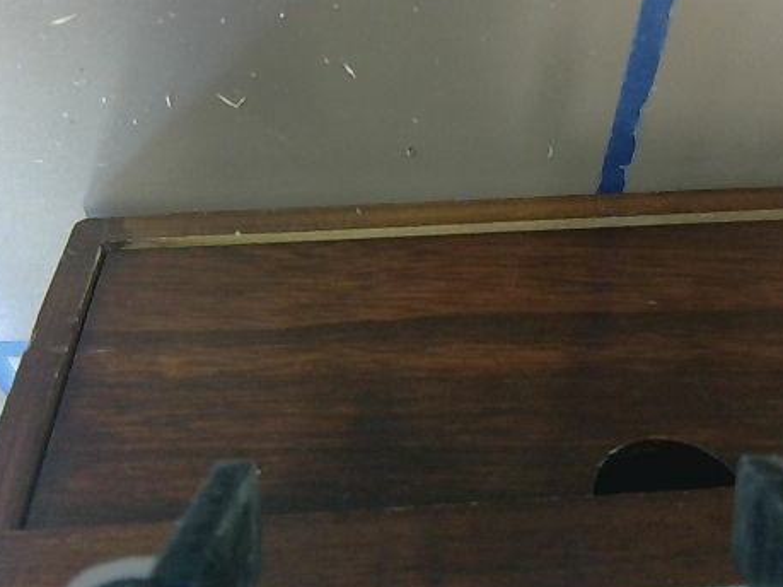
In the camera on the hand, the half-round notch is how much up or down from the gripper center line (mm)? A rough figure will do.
down by 21
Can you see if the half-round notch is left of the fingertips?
No.
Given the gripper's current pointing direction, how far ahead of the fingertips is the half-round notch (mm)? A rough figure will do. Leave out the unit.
45
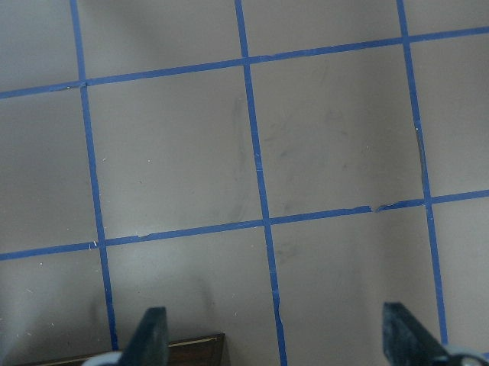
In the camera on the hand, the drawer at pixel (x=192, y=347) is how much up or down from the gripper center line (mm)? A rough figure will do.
down by 206
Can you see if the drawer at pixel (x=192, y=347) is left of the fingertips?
Yes.
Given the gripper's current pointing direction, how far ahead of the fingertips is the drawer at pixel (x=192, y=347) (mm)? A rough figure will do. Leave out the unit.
316
